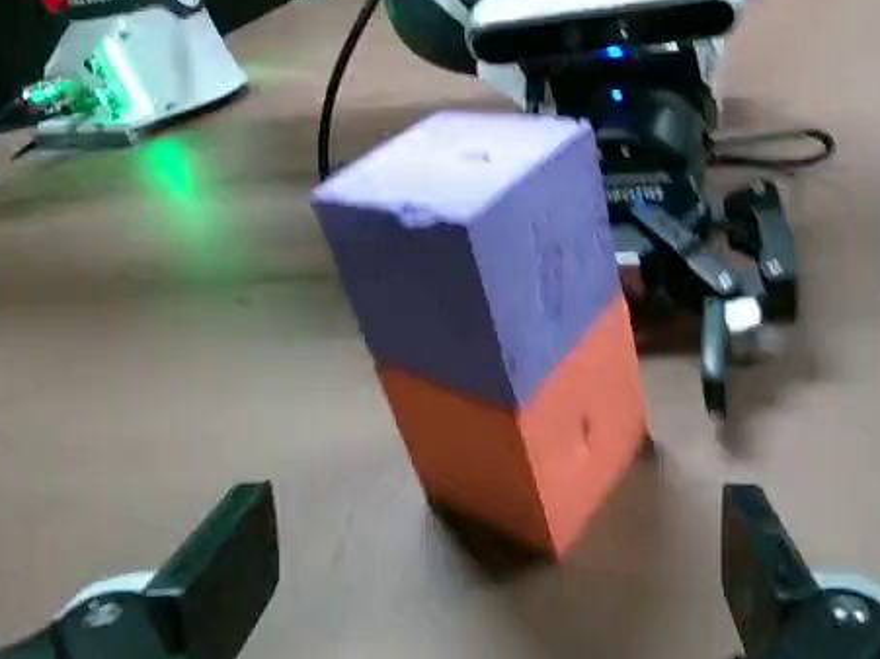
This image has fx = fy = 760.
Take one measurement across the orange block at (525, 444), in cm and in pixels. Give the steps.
True span ≈ 7.9 cm
Edge pixels: (421, 476), (643, 410)
Apparent span = √((643 − 421)² + (476 − 410)²) = 232 px
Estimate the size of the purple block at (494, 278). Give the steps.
True span ≈ 8.8 cm
Edge pixels: (432, 118), (537, 387)
Apparent span = √((537 − 432)² + (387 − 118)²) = 289 px
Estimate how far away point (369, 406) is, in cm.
31.7
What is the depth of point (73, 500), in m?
0.30
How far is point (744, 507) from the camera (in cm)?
12.7
